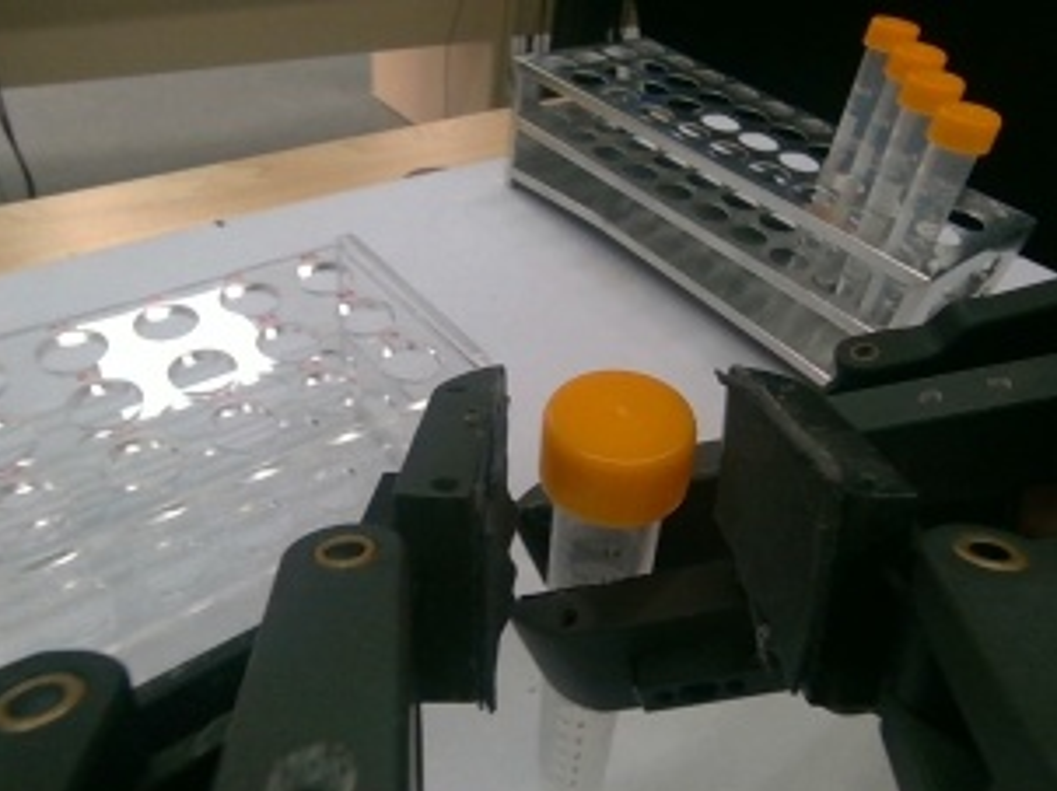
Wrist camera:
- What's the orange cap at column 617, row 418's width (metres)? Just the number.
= 0.018
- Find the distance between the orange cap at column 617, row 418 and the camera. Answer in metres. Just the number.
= 0.095
